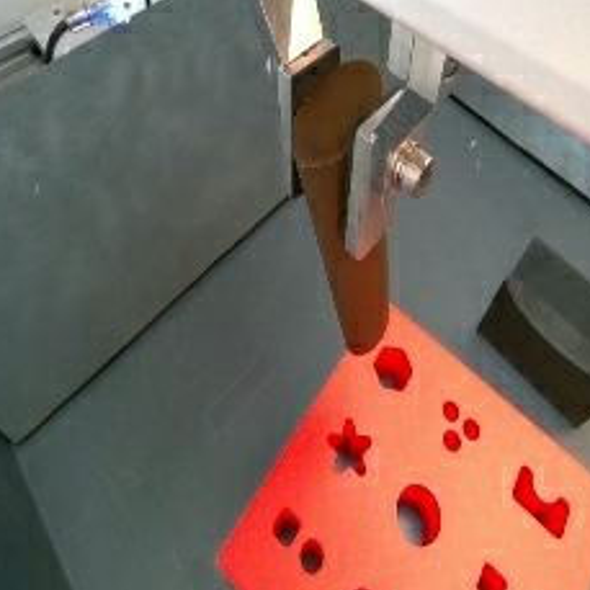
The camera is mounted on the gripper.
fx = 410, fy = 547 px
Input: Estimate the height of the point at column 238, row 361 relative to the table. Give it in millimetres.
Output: Its height is 0 mm.
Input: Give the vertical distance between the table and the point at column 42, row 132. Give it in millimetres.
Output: Its height is 134 mm.
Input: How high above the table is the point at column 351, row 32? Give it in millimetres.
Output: It's 82 mm up.
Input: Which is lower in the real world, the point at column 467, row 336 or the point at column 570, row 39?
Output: The point at column 467, row 336 is lower.
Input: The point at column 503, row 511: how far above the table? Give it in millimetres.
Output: Its height is 50 mm.
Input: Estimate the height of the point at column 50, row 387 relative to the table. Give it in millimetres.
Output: Its height is 18 mm.
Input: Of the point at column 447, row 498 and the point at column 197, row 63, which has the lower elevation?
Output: The point at column 447, row 498 is lower.
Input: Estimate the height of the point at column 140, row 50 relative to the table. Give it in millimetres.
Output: Its height is 143 mm.
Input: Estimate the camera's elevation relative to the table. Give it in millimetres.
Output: The camera is at 385 mm.
